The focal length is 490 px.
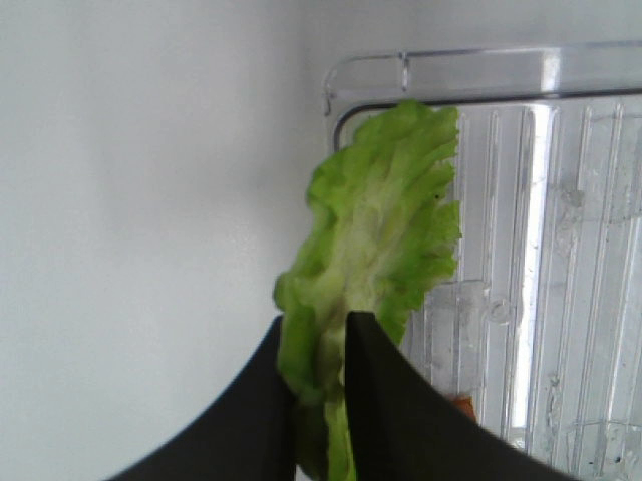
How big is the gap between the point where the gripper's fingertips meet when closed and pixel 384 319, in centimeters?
6.5

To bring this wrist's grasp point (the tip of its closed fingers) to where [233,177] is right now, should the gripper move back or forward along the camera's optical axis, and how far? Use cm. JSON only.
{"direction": "forward", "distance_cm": 5.3}

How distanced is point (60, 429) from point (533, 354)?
192 mm

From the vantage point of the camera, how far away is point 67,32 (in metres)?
0.157

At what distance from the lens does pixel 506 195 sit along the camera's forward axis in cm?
18.3

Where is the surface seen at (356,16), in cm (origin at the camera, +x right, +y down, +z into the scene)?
(1.2, -6.6, 16.2)

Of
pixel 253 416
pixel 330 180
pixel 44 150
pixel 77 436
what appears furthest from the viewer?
pixel 77 436

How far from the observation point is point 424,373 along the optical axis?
0.202 meters

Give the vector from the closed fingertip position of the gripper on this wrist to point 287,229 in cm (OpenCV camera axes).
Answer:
(-1.2, -2.8, 6.0)

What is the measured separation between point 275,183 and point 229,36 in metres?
0.051

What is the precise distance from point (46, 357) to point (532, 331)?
0.619ft

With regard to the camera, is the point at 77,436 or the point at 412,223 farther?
the point at 77,436

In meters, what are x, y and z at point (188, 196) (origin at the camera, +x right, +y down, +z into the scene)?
(-0.046, -0.008, 0.175)

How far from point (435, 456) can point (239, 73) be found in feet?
0.440

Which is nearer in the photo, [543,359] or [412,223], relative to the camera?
[412,223]

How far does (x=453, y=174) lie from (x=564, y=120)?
4.2 cm

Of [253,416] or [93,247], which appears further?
[93,247]

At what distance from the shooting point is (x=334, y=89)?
168 mm

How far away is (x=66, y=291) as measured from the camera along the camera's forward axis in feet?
0.597

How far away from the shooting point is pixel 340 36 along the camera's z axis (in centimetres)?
16.3

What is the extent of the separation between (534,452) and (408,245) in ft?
0.394

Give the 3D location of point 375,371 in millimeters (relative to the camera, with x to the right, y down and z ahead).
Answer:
(10, 27, 89)

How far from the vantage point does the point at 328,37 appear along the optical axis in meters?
0.163

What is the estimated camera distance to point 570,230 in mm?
188

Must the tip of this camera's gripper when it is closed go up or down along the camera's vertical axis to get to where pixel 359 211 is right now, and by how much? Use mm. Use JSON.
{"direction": "up", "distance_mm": 33}

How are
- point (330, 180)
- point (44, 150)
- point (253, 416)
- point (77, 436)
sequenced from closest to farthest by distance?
point (253, 416) → point (330, 180) → point (44, 150) → point (77, 436)

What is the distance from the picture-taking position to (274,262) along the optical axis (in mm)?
184
